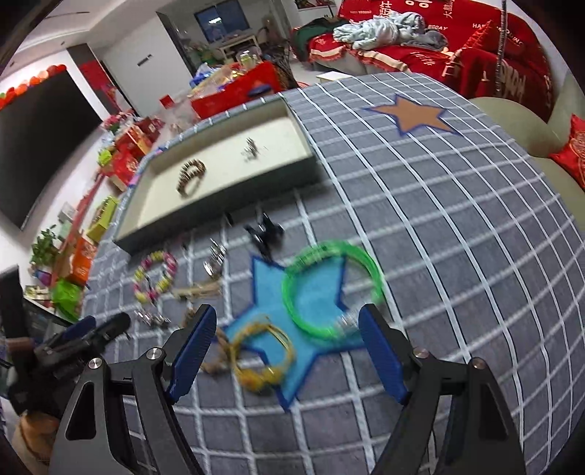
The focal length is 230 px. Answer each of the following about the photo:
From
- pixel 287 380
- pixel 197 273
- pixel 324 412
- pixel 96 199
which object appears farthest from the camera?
pixel 96 199

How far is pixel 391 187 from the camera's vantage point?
0.204 m

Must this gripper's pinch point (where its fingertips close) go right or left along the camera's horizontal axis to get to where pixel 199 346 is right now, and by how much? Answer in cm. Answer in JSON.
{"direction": "left", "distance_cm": 4.0}

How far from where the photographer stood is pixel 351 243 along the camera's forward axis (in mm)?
186

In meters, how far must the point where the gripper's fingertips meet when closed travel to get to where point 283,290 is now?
0.040

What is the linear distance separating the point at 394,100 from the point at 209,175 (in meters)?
0.339

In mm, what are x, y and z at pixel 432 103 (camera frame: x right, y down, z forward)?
(257, -258, 270)

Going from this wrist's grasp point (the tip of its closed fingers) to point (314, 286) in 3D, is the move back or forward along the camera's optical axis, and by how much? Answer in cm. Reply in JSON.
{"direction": "forward", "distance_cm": 4.7}

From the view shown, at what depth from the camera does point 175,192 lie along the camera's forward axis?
315mm

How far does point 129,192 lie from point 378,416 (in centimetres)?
55.8

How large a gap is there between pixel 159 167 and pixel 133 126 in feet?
8.286

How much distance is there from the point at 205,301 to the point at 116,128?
314.5cm

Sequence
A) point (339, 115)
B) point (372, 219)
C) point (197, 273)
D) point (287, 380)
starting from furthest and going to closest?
point (339, 115)
point (197, 273)
point (372, 219)
point (287, 380)

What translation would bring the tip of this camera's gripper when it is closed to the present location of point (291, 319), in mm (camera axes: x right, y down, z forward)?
(3, 17, 39)

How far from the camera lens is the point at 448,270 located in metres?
0.147

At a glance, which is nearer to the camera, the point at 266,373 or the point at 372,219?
the point at 266,373

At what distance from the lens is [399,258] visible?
166mm

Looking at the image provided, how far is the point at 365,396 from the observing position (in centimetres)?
12.2

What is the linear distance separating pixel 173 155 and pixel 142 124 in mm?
2749

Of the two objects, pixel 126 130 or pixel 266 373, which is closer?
pixel 266 373

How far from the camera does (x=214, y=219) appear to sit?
0.252m

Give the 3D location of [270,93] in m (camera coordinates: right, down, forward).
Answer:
(-0.056, -0.558, 0.660)

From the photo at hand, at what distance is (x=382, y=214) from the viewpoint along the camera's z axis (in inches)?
7.52

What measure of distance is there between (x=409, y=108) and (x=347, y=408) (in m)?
0.406

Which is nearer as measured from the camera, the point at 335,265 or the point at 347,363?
the point at 347,363

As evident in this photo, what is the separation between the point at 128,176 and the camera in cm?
181.2

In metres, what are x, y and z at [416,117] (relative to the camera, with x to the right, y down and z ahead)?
(0.199, -0.203, 0.257)
